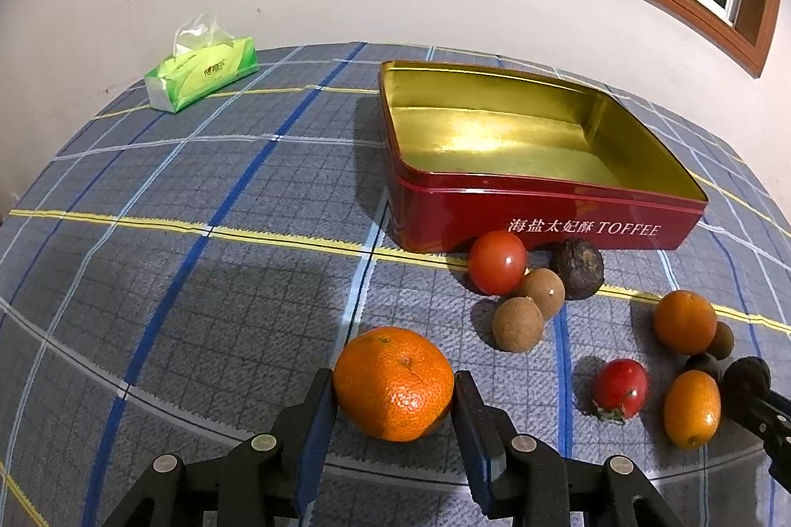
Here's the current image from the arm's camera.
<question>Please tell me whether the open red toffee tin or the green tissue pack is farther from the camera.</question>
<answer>the green tissue pack</answer>
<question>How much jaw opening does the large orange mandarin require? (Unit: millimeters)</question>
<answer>40 mm</answer>
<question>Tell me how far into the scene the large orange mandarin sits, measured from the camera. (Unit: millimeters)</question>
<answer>98 mm</answer>
